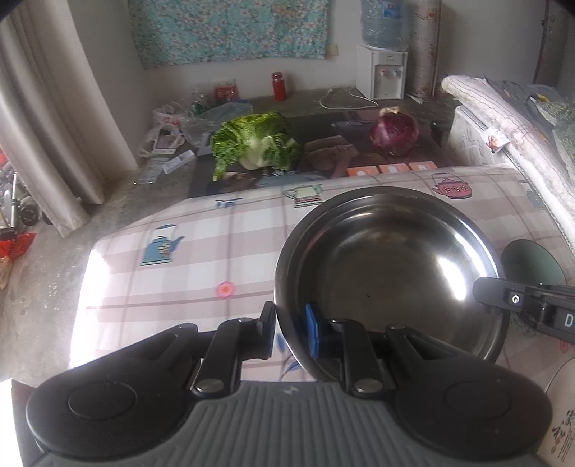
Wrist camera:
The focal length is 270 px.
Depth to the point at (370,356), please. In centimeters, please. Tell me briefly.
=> The point at (370,356) lies at roughly 7.5 cm from the camera.
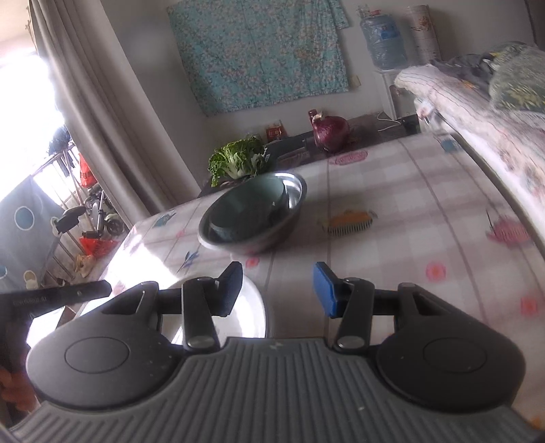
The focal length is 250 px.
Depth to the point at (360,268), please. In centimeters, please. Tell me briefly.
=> The point at (360,268) lies at roughly 25.1 cm from the camera.
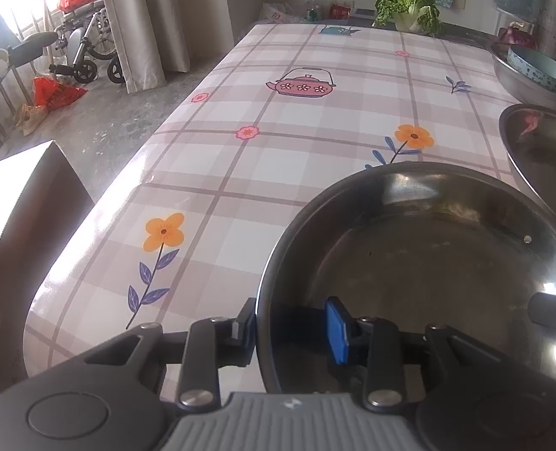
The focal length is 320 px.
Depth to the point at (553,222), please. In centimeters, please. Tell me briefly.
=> The point at (553,222) lies at roughly 13.5 cm from the camera.
